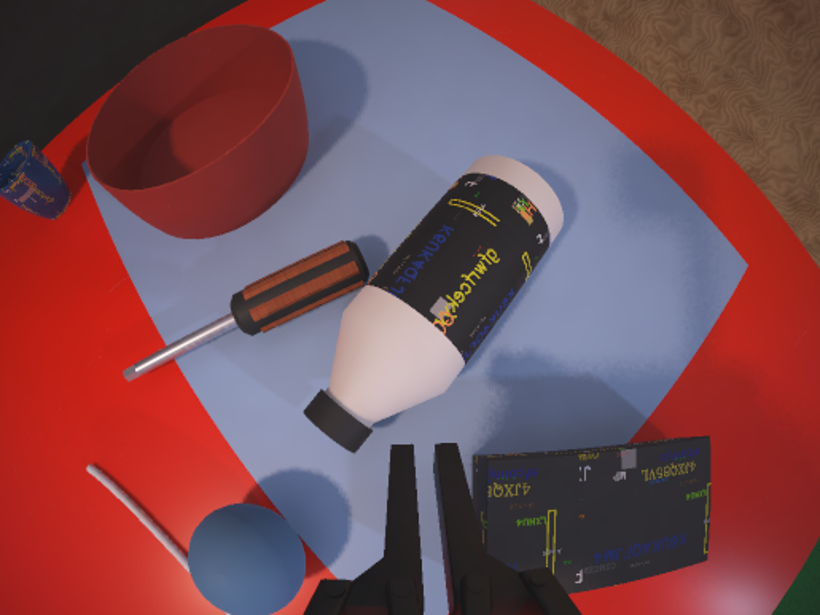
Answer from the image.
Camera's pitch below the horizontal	72°
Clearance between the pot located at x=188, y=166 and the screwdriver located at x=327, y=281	46 millimeters
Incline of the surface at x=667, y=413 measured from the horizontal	0°
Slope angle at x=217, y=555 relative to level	20°
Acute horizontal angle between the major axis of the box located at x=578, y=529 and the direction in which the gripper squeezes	1°
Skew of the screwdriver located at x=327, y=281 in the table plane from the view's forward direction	63°
